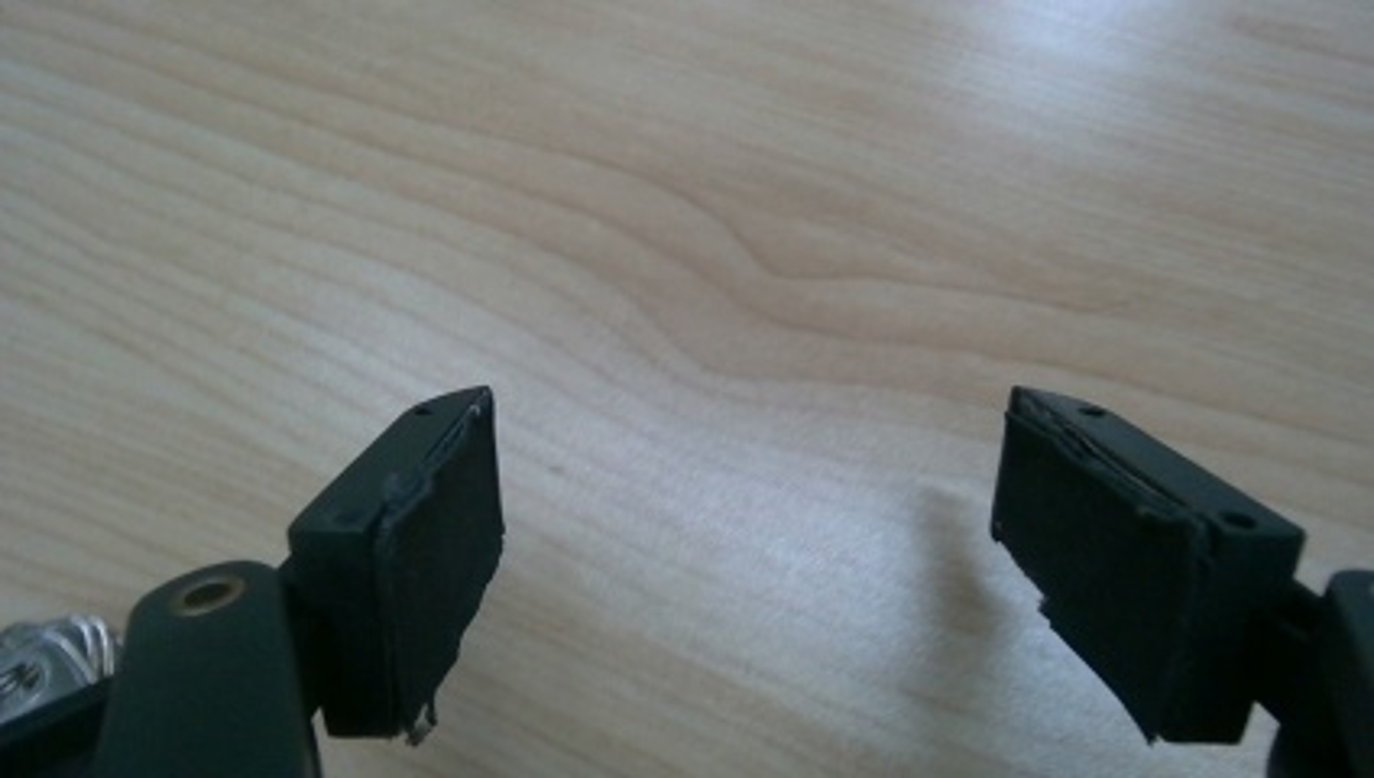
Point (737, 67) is 0.000 m above the table.
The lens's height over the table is 0.116 m.
